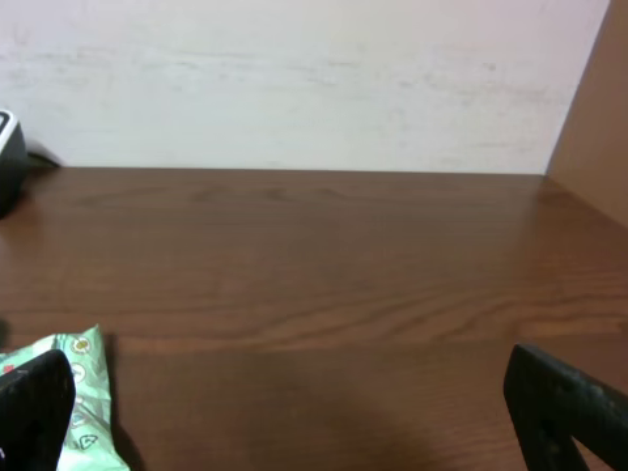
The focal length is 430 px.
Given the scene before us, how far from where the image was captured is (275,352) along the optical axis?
1.006 feet

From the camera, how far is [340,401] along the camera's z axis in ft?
0.911

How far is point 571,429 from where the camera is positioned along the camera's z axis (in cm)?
8.2

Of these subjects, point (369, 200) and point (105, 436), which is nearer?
point (105, 436)

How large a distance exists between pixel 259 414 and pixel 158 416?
6.1 cm

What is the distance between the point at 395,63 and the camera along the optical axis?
0.540 m

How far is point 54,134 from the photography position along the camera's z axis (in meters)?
0.512

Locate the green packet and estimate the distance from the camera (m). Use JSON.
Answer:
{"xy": [93, 406], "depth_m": 0.238}

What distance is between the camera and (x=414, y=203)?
0.540m

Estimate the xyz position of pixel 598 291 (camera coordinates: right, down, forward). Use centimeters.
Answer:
(26.7, 5.2, 41.8)

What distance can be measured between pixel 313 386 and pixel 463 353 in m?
0.121

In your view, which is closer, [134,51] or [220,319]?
[220,319]

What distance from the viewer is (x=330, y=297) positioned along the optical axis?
36.9 cm

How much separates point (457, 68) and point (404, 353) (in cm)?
40.0

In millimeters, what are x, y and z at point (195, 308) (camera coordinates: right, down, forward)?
(-96, 59, 338)

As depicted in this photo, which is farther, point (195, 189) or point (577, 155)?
point (577, 155)

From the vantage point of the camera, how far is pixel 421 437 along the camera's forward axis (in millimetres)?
262

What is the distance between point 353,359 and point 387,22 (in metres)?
0.405
